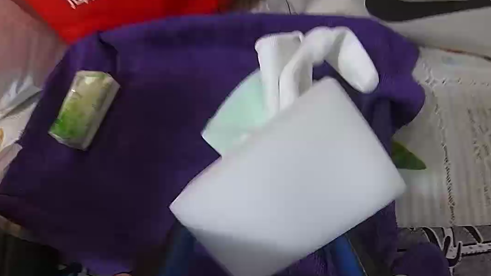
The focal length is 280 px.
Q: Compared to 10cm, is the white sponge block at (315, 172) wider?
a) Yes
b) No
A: b
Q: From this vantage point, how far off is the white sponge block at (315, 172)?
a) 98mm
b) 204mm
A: a
